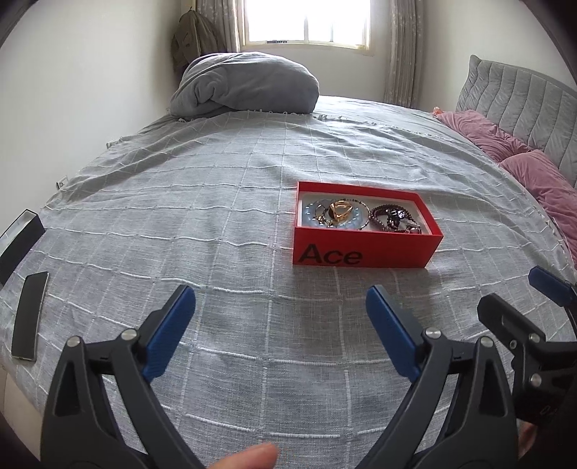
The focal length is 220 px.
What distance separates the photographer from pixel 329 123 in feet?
2.335

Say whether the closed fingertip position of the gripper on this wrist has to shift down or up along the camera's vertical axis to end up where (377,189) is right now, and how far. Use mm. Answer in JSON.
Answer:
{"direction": "up", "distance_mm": 85}

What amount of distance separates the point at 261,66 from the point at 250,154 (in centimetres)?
51.5

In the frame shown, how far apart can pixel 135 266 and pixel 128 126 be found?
1649mm

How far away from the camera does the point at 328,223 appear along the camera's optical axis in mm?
250

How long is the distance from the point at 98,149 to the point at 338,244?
1.587 m

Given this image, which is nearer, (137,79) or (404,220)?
(404,220)

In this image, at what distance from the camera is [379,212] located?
0.266m

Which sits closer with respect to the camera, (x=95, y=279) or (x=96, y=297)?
(x=96, y=297)

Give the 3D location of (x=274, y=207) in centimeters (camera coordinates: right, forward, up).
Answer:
(-0.6, 33.6, 2.9)

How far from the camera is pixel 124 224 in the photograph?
0.309 metres

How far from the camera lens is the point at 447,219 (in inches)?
12.17

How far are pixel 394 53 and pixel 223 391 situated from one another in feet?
8.744

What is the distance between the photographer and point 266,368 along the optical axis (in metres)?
0.165

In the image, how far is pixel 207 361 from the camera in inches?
6.60

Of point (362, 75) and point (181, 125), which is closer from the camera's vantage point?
point (181, 125)

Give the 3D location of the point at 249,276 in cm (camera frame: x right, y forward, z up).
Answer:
(-3.3, 24.0, -5.5)

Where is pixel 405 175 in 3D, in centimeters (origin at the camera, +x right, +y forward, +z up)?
(28.0, 42.5, 11.5)

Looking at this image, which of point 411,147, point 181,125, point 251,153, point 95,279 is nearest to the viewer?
point 95,279

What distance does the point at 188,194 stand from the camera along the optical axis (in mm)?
371

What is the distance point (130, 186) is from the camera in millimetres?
405

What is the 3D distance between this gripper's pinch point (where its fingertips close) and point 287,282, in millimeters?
108

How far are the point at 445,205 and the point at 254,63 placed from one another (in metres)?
0.812

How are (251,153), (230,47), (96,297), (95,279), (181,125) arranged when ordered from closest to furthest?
1. (96,297)
2. (95,279)
3. (251,153)
4. (181,125)
5. (230,47)

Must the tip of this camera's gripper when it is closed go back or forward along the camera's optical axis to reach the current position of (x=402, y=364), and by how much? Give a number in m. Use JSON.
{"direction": "back", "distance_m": 0.068}

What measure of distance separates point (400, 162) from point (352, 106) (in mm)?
765

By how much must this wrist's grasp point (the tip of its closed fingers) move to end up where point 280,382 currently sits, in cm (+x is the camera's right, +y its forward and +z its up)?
(0.1, 2.4, -9.7)
